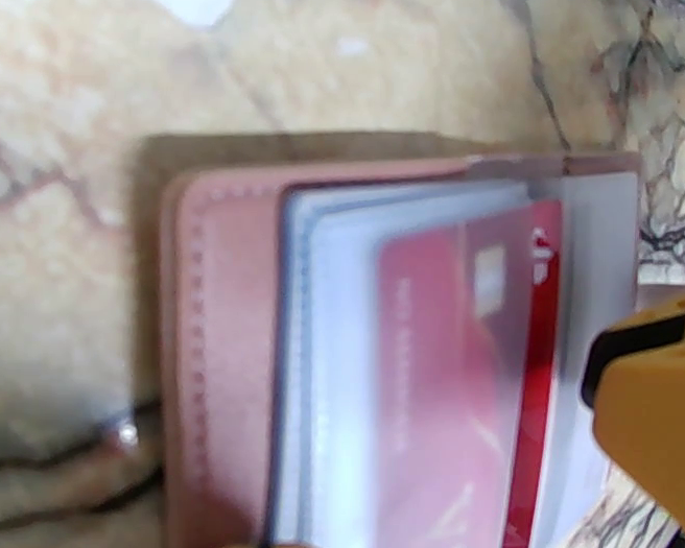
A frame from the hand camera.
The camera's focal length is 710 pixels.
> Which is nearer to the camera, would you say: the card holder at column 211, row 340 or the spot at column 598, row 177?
The card holder at column 211, row 340.
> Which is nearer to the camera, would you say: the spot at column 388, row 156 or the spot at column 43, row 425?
The spot at column 43, row 425.
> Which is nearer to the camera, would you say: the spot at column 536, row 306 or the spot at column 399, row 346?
The spot at column 399, row 346.
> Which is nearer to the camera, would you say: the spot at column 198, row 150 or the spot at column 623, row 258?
The spot at column 198, row 150.
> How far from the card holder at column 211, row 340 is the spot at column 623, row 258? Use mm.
130mm.
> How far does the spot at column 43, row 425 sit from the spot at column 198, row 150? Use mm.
38mm.
